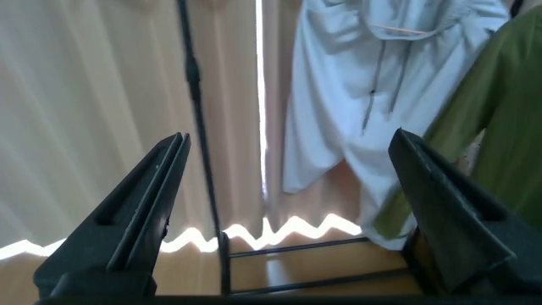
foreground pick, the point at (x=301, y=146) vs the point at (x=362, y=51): The point at (x=362, y=51).
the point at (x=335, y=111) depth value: 769 millimeters.
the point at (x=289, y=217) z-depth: 1306 millimeters.
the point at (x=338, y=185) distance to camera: 1208 millimeters.
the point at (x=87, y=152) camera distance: 983 millimeters.
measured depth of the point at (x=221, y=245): 1030 millimeters.
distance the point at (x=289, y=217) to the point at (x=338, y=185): 279 millimeters.
